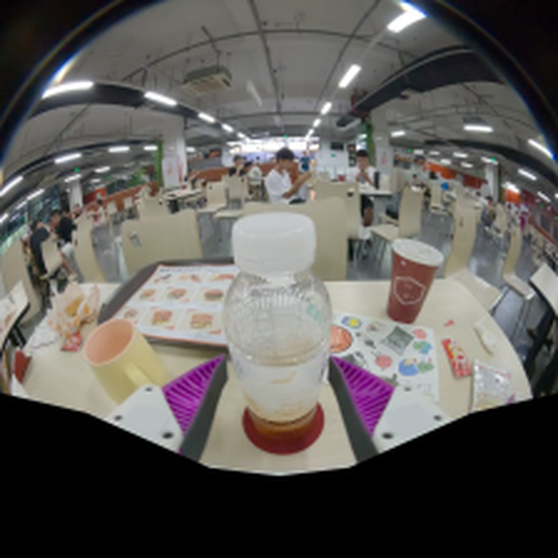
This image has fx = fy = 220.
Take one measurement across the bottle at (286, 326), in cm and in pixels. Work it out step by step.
Actual size ≈ 5.6 cm
Opposite edges: (225, 326), (330, 326)
Apparent size = 330 − 225 = 105 px
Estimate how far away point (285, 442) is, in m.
0.18
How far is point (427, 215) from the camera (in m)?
4.61
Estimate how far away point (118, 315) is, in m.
0.37
